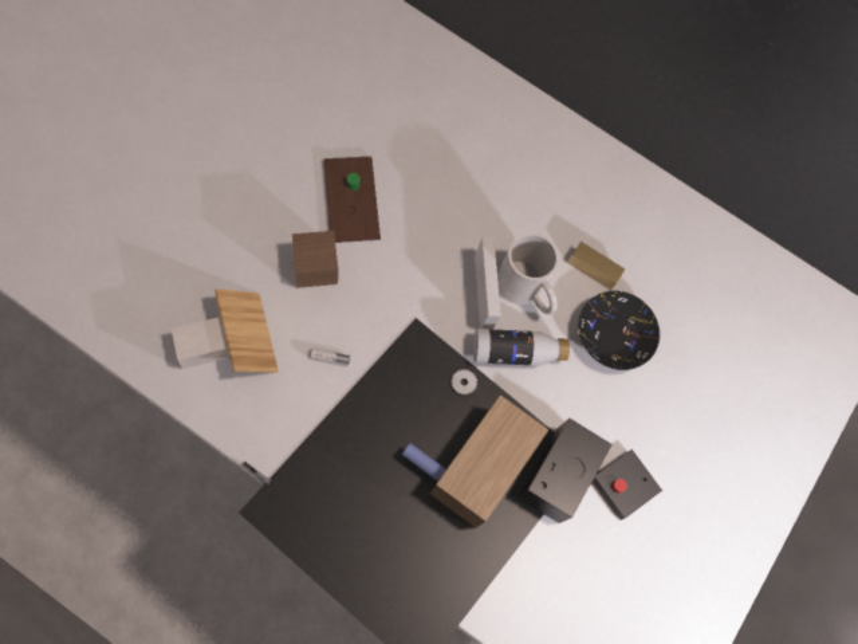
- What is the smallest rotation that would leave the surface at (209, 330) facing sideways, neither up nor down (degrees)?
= 90
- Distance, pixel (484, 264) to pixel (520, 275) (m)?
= 0.055
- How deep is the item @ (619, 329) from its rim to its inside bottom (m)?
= 0.023
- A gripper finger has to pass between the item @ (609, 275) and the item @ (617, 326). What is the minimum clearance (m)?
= 0.011
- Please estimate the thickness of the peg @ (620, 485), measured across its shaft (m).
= 0.016
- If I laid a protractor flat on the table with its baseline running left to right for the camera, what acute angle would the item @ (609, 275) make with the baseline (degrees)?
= 33
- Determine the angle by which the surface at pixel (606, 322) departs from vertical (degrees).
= 90
